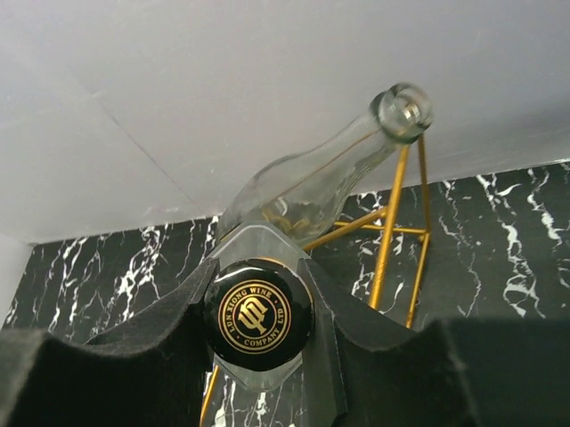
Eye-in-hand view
Between point x=234, y=158 and point x=14, y=307, the one that comes first in depth is point x=234, y=158.
The scene depth at point x=302, y=292 is 11.3 centimetres.
The camera's distance to point x=397, y=99 comes out to 20.3 centimetres.
Point x=83, y=265 sits 59.2 centimetres from the camera.
The front-to-back separation from point x=311, y=357 back to point x=322, y=134 is 28.8 centimetres.
Point x=322, y=134 lies at a distance from point x=234, y=158 of about 10.5 centimetres.
